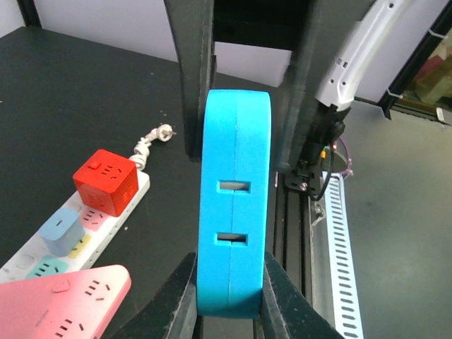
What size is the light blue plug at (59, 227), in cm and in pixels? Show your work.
True size: about 4.7 cm
Endpoints: (49, 217), (76, 244)
Apparent size = sqrt((76 - 49)^2 + (244 - 217)^2) = 38 px
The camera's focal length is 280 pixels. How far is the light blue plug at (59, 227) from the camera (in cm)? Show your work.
Depth = focal length * true size / apparent size = 280 * 4.7 / 38 = 34.6 cm
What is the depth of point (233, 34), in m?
0.146
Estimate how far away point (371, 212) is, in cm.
51.9
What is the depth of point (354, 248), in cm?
46.0
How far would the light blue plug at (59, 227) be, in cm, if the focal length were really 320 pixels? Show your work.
Depth = focal length * true size / apparent size = 320 * 4.7 / 38 = 39.6 cm
